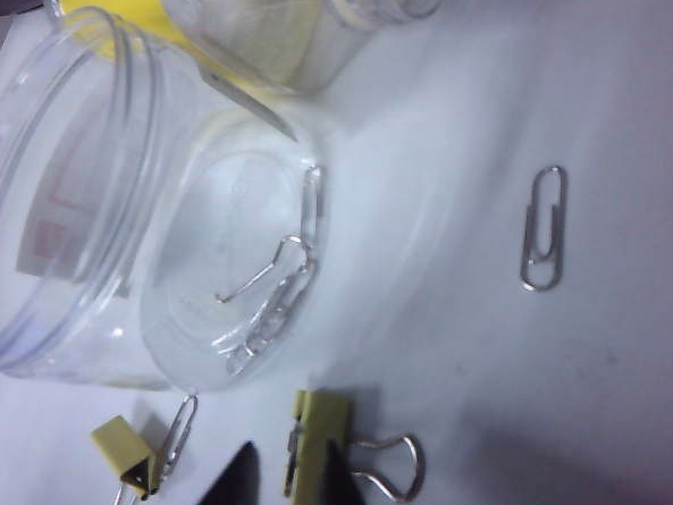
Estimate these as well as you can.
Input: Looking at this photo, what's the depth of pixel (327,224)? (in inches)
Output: 6.2 inches.
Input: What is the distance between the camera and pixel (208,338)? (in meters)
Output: Looks like 0.175 meters.
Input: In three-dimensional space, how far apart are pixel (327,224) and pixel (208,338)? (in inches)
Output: Best guess: 2.3 inches.
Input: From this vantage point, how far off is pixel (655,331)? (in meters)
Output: Roughly 0.095 meters from the viewpoint.
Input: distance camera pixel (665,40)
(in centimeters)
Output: About 10.9 centimeters from the camera.
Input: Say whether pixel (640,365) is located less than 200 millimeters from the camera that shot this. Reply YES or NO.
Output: YES
